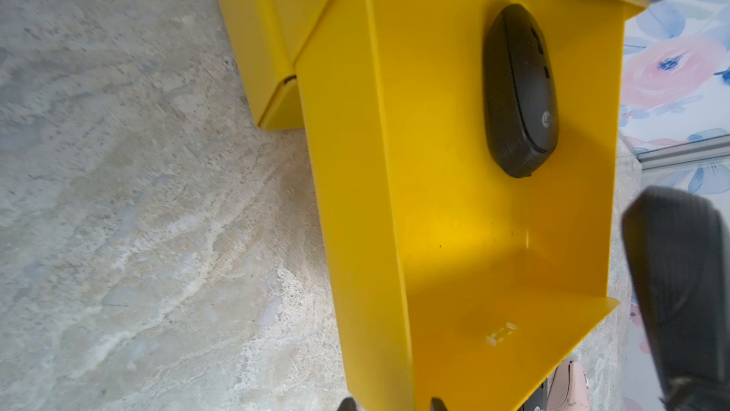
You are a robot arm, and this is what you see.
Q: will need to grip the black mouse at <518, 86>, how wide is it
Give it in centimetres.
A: 4.5cm
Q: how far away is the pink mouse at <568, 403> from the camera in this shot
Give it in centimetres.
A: 38.0cm
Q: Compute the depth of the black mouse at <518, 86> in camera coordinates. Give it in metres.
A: 0.173m
